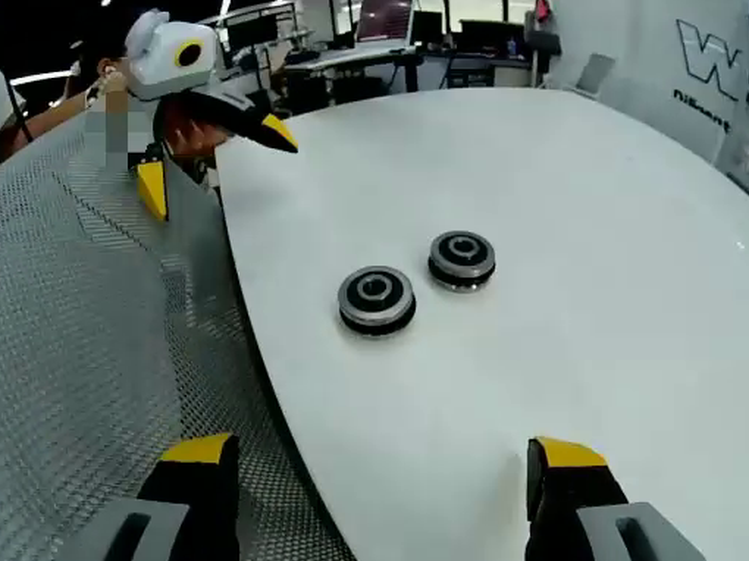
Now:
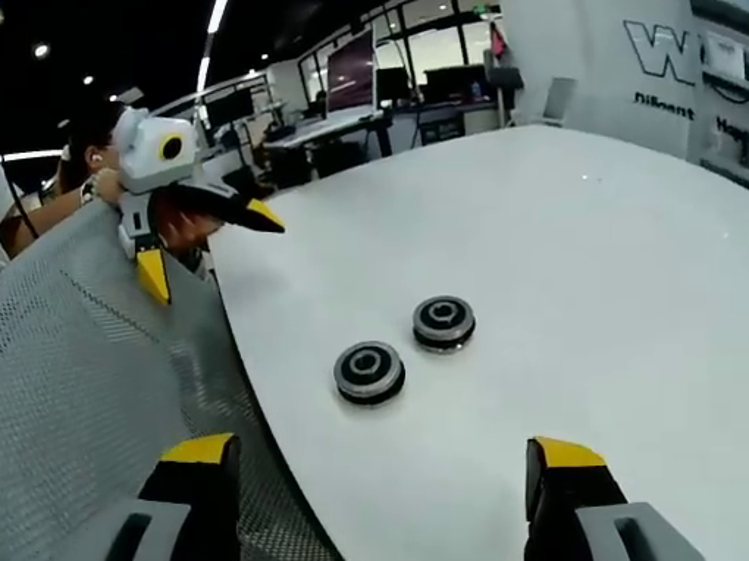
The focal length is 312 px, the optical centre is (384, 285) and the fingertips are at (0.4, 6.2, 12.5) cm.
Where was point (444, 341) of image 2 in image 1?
[460, 278]
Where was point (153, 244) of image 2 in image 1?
[155, 156]
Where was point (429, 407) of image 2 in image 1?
[438, 348]
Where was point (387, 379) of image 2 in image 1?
[396, 309]
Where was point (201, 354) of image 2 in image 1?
[195, 270]
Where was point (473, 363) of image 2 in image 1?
[488, 307]
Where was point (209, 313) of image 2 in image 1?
[208, 226]
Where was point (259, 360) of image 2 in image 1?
[255, 277]
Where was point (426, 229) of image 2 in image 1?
[450, 166]
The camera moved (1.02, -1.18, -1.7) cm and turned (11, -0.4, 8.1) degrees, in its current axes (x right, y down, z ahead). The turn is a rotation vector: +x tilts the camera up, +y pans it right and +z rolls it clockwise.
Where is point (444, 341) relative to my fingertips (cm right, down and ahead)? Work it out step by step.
Match in image 1: (460, 278)
Lens distortion: small
Corrected for the turn = (460, 278) rotated by (-11, 0.4, -8.1) degrees = (466, 327)
Disparity in x = 466 − 444 = 22 px
Pixels from centre = 466 − 384 = 82 px
Depth = (focal length × move right − pixels from centre × move ahead) ÷ disparity = (312 × 1.02 − 82 × (-1.7)) ÷ 22 = (318.24 − (-139.4)) ÷ 22 = 457.64 ÷ 22 = 20.8 cm
Right of the camera = (x − centre x) × depth ÷ focal length = (444 − 384) × 20.8 ÷ 312 = 4.0 cm
Down from the camera = (y − centre y) × depth ÷ focal length = (341 − 285) × 20.8 ÷ 312 = 3.7 cm
Offset = (right, down, depth) − fingertips = (4.0, 3.7, 20.8) − (0.4, 6.2, 12.5) = (3.6, -2.5, 8.3) cm
If I closed now, would that point be between the fingertips? no
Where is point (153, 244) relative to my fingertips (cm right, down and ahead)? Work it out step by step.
Match in image 1: (155, 156)
Lens distortion: too large to triangulate
Depth ≈ 20.0 cm
Right of the camera ≈ -18.7 cm
Down from the camera ≈ -3.3 cm
Offset = (right, down, depth) − fingertips = (-18.7, -3.3, 20.0) − (0.4, 6.2, 12.5) = (-19.1, -9.5, 7.5) cm
If I closed now, would that point be between the fingertips? no
